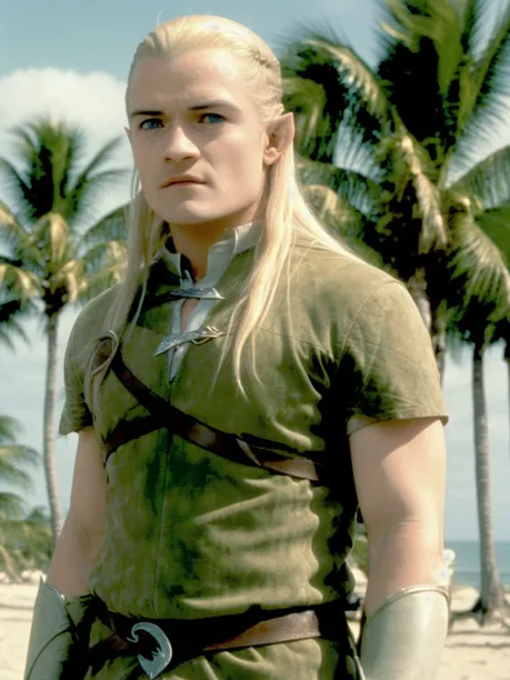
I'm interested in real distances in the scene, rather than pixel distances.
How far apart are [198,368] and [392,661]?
561 millimetres

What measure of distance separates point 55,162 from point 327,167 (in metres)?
9.22

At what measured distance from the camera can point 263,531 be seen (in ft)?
6.74

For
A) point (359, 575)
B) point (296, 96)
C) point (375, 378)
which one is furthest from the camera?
point (359, 575)

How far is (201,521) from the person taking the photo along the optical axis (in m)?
2.07

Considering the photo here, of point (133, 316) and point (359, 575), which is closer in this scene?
point (133, 316)

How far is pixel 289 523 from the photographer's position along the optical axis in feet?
6.78

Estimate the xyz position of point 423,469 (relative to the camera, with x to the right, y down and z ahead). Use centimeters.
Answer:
(27, 20, 206)

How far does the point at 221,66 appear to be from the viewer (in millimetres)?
2237

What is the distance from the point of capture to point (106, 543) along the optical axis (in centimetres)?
225

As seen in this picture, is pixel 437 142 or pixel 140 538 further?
pixel 437 142

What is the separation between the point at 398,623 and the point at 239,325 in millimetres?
543

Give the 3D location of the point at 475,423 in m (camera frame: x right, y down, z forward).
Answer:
(4.35, 1.66, 25.98)

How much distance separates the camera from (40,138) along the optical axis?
29.8m

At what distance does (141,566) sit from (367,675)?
1.31ft

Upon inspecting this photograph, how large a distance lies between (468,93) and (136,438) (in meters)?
20.6

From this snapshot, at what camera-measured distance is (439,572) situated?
2.08 meters

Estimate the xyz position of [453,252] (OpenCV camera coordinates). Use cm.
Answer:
(333, -146, 2196)

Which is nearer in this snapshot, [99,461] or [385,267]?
[99,461]

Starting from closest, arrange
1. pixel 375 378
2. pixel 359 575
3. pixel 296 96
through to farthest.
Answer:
pixel 375 378
pixel 296 96
pixel 359 575

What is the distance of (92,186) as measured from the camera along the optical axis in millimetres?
30515

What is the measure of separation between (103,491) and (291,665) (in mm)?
567

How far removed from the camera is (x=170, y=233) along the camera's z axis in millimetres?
2471
